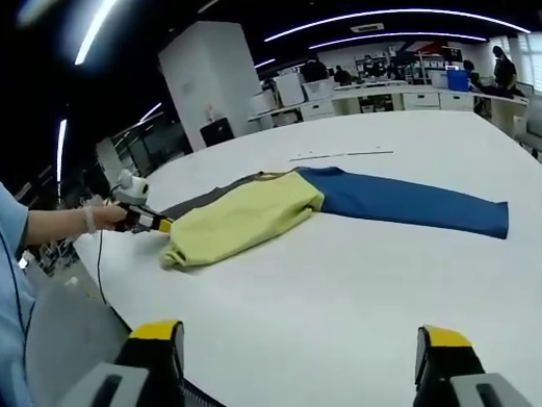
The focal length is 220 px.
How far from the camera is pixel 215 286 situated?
291mm

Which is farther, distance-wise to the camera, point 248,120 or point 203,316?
point 248,120

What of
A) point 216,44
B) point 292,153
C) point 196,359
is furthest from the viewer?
point 216,44

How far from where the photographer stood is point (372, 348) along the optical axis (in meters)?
0.149

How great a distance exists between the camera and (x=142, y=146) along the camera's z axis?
189.84 inches

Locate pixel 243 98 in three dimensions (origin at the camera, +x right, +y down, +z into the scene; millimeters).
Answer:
(-427, -1548, 2971)

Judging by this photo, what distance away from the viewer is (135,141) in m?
4.776

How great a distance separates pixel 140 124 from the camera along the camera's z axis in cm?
456.8

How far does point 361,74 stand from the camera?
4.704 meters

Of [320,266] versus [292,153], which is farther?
[292,153]

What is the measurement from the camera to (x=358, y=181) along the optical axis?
0.392 metres

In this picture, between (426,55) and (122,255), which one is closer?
(122,255)

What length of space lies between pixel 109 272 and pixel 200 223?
14.31 inches

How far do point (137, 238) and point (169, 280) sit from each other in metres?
0.323

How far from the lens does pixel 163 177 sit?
1.224 metres

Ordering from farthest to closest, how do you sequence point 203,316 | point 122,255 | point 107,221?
1. point 122,255
2. point 107,221
3. point 203,316

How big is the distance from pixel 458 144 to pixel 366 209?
397 mm

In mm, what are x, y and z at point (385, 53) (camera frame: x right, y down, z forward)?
(2768, -4003, 4163)

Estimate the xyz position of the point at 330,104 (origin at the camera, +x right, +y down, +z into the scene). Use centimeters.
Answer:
(61.1, -108.7, 216.0)

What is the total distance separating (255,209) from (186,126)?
3318 mm

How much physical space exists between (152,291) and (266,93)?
273.1 cm

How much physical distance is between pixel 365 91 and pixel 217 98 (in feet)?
6.220

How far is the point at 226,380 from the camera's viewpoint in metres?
0.169
